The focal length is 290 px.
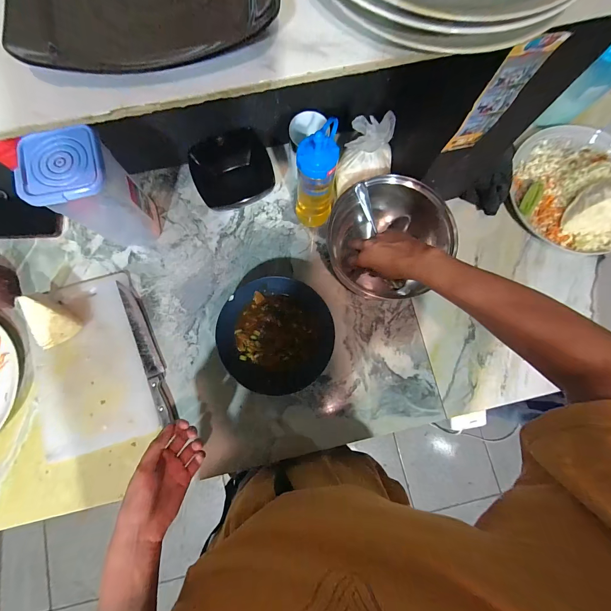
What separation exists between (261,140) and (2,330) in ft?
1.922

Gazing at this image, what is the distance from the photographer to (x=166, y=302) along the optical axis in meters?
0.542

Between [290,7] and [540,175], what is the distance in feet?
1.870

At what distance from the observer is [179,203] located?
1.884 feet

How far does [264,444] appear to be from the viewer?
0.492 metres

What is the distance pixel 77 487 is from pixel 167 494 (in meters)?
0.248

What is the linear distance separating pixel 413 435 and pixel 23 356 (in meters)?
1.425

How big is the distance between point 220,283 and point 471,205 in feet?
1.680

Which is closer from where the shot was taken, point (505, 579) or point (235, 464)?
point (505, 579)

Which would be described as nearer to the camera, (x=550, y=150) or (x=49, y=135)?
(x=49, y=135)

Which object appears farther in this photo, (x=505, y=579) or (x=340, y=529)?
(x=340, y=529)

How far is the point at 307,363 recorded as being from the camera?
0.518 metres

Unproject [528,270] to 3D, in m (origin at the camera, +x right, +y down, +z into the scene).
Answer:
(0.432, -0.067, 0.566)

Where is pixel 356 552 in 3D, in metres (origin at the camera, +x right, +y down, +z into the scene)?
(0.044, 0.216, 0.253)

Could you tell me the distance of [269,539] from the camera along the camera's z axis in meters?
0.322

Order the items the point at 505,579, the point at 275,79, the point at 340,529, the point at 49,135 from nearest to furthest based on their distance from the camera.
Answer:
1. the point at 505,579
2. the point at 275,79
3. the point at 340,529
4. the point at 49,135

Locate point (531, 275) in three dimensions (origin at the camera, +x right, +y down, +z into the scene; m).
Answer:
(0.436, -0.058, 0.564)

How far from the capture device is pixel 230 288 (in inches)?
21.60

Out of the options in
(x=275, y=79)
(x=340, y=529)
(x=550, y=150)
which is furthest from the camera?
(x=550, y=150)

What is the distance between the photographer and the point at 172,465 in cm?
40.1

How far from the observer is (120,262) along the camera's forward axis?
55.4 cm

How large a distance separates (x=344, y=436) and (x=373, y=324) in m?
0.205

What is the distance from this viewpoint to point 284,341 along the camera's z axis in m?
0.510
